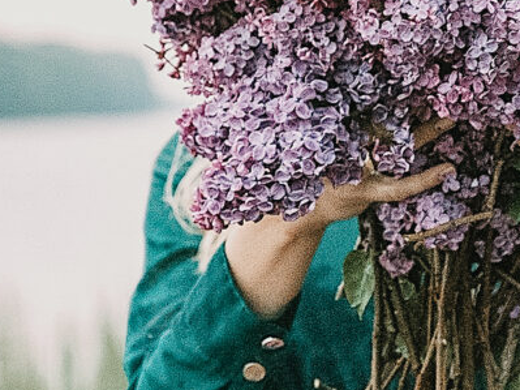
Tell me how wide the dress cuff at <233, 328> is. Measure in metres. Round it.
0.1

